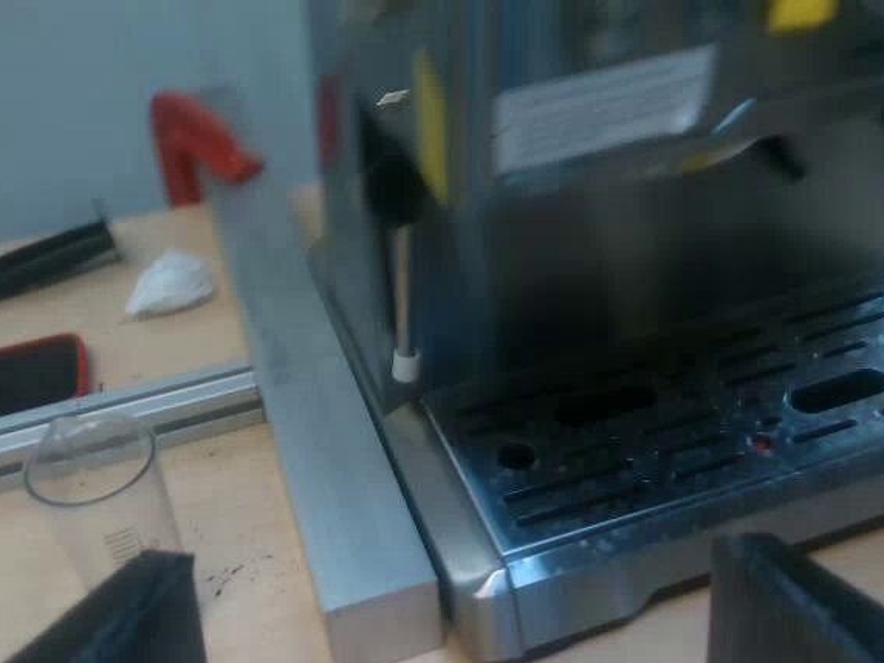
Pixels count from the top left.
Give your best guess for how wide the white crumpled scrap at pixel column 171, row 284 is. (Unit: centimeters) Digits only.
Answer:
5.6
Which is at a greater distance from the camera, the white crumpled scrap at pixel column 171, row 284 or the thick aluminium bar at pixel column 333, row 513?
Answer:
white crumpled scrap
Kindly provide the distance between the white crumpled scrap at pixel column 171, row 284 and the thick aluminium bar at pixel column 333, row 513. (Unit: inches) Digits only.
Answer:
10.9
